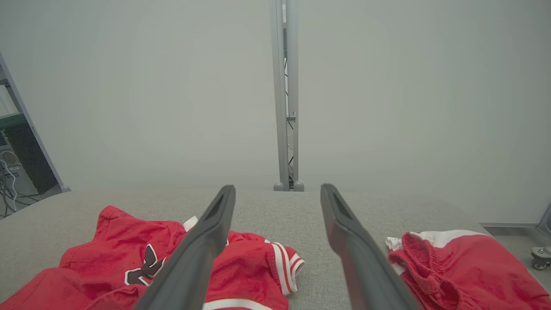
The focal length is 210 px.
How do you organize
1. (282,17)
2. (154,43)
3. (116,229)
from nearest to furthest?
(116,229)
(282,17)
(154,43)

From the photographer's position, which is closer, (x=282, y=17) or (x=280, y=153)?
(x=282, y=17)

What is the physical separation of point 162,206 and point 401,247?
46.1 cm

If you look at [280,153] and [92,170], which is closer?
[280,153]

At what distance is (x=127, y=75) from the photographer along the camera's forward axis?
69.8 centimetres

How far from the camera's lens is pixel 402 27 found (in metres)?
0.562

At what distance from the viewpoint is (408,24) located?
557mm

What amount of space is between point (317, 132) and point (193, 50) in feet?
1.538

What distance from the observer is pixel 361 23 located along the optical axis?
57.2 cm

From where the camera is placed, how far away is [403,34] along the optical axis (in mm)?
568

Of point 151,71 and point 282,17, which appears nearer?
point 282,17

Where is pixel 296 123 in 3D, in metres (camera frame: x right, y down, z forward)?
(0.074, -0.165, 0.717)

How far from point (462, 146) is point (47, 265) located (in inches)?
41.54

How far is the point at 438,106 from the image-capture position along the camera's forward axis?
2.074 feet

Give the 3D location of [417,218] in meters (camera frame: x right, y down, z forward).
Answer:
(0.265, 0.085, 0.390)

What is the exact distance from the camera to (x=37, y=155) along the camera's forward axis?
55.06 inches

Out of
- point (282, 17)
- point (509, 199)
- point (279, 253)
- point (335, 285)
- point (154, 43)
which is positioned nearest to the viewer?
point (279, 253)

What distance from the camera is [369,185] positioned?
77.9 cm

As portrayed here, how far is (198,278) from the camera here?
0.209ft

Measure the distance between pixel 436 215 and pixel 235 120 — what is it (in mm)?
613

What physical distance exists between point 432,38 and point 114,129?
3.541ft

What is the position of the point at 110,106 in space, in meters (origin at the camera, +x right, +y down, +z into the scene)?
(-0.587, -0.239, 0.747)

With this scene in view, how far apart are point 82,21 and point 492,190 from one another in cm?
148.1
